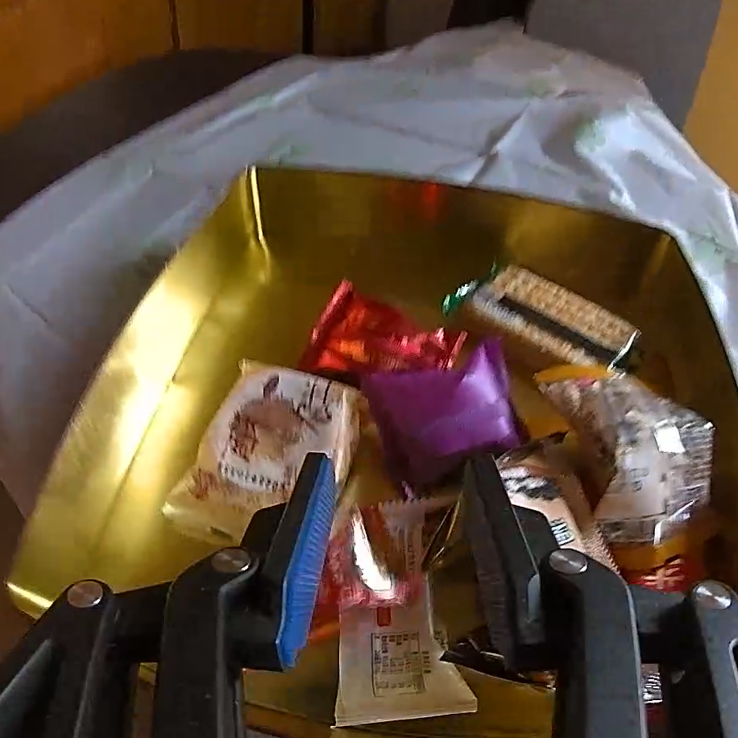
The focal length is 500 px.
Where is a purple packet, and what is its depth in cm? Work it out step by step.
Position in the image: (433, 417)
Edge pixels: (379, 435), (508, 397)
Apparent size = sqrt((508 - 379)**2 + (435 - 397)**2) = 134 px
Physical size ~ 5.7 cm
Depth = focal length * physical size / apparent size = 500 * 5.7 / 134 = 21.3 cm
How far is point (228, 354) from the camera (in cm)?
25.3
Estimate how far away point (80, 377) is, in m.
0.237
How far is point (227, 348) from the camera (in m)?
0.255
